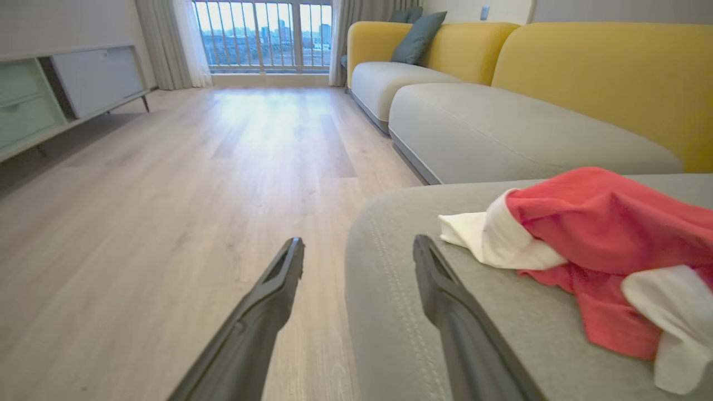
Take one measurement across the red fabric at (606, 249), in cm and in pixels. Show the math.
Real size ≈ 12.4 cm
Opposite edges: (582, 316), (633, 181)
Size in pixels = √((633 - 582)² + (316 - 181)²) = 144 px
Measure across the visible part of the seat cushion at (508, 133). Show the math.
Real size ≈ 98.0 cm
Opposite edges: (392, 133), (633, 133)
Size in pixels = 633 - 392 = 241 px
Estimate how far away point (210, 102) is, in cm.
259.8
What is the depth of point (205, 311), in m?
0.678
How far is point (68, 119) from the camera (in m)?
1.420
